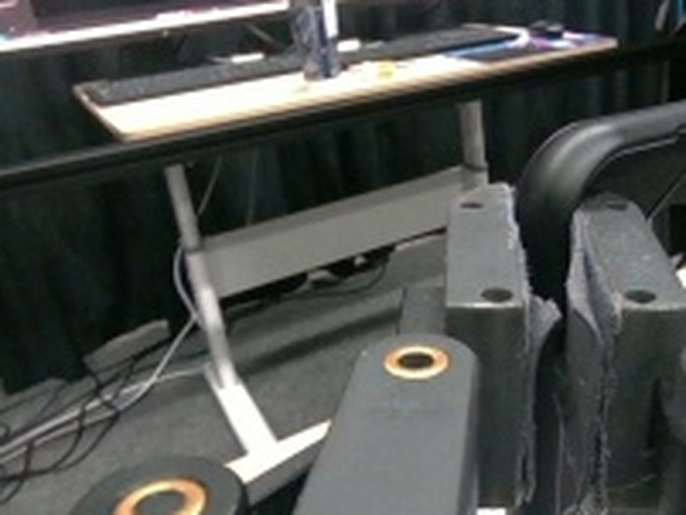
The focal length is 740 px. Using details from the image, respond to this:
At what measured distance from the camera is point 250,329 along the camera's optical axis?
218.3 cm

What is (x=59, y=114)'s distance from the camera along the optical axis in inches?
75.96

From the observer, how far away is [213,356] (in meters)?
1.804

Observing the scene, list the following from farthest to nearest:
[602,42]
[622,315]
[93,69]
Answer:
[93,69] > [602,42] > [622,315]

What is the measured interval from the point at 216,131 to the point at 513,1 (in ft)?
4.994

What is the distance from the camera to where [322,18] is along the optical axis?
50.89 inches

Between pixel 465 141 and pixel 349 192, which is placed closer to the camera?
pixel 465 141

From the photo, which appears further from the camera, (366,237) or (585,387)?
(366,237)

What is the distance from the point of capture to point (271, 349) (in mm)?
2051

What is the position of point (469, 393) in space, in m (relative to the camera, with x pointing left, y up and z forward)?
(-0.012, -0.013, 0.071)

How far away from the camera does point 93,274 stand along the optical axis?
209.2cm

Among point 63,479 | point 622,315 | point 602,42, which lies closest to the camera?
point 622,315

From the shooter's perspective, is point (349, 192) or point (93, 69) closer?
point (93, 69)

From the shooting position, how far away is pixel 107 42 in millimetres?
1567

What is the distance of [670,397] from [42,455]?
6.221ft

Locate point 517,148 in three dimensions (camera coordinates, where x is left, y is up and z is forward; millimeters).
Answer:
(-593, 372, 2467)

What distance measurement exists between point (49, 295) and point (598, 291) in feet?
6.844

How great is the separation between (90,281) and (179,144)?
1.107 metres

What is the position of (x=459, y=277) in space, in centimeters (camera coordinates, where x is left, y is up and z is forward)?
(-1.4, -0.2, 9.0)

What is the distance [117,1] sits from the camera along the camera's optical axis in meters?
1.545

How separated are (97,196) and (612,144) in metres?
2.044

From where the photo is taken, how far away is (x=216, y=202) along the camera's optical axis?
202.2cm

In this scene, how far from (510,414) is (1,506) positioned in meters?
1.771
